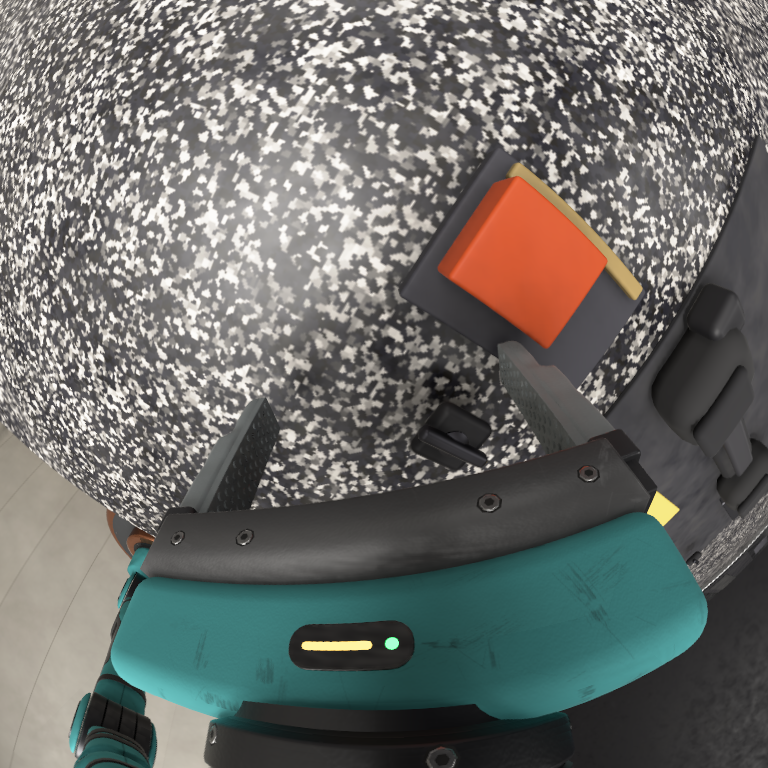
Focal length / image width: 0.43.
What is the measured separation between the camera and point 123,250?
0.143m

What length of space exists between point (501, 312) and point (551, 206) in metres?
0.048

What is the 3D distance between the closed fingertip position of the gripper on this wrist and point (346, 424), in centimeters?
5.6

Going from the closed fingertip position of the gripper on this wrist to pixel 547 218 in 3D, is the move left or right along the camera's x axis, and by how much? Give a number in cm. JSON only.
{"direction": "right", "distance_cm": 6.3}

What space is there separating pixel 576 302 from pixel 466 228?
5.6cm

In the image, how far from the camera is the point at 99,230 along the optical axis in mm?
135

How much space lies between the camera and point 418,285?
0.485ft

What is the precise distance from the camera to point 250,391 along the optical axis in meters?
0.188

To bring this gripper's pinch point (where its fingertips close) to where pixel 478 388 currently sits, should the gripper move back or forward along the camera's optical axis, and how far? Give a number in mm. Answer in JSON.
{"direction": "forward", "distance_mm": 37}

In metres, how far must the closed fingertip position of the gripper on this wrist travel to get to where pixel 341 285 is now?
0.057

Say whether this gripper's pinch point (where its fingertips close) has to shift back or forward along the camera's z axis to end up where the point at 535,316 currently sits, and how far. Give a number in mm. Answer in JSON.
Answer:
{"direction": "back", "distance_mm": 29}

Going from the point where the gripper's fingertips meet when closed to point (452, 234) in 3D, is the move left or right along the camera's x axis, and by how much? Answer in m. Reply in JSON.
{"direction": "right", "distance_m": 0.032}

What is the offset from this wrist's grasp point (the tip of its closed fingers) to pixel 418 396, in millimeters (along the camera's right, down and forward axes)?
(21, 5, 39)

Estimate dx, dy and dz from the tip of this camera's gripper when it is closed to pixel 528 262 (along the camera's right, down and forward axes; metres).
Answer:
(0.056, -0.049, -0.039)

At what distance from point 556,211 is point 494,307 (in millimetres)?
47

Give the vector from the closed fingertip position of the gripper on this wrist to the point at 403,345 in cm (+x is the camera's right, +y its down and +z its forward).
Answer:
(1.1, -2.3, 2.4)

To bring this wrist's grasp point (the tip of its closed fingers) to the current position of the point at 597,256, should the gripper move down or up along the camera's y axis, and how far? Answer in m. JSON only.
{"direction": "up", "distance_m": 0.055}

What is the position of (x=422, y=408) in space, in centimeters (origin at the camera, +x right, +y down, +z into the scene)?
(2.3, 1.4, 19.5)

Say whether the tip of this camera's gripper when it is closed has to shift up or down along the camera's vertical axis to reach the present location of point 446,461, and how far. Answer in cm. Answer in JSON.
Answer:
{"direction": "down", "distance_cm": 3.8}

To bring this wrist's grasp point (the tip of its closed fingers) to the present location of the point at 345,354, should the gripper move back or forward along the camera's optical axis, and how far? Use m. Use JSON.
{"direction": "forward", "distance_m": 0.026}
